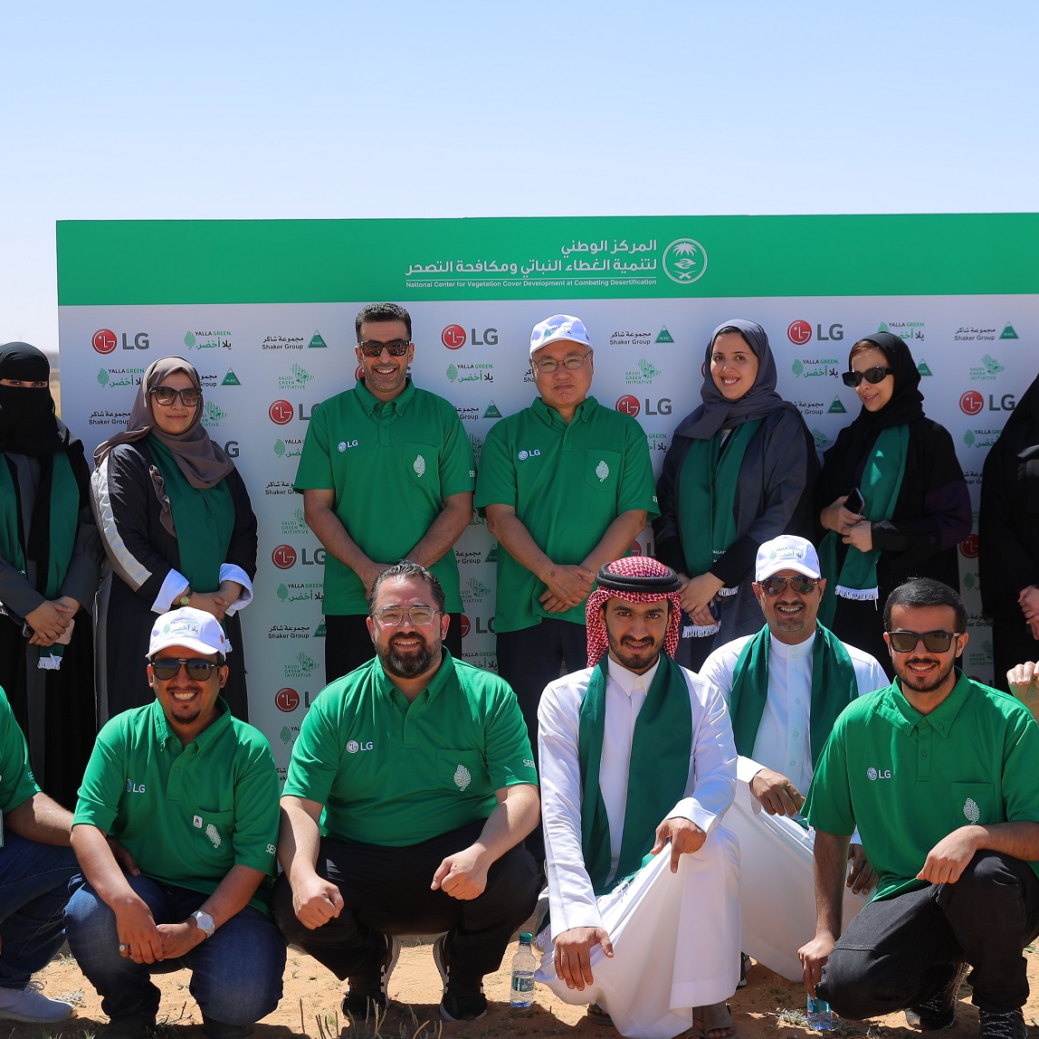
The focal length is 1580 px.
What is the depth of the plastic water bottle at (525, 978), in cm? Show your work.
Endpoints: (529, 932), (520, 1014)
Actual size ≈ 26.1 cm
Apparent size = √((529 - 520)² + (1014 - 932)²) = 82 px
Depth = focal length × actual size / apparent size = 1580 × 26.1 / 82 = 502.9 cm
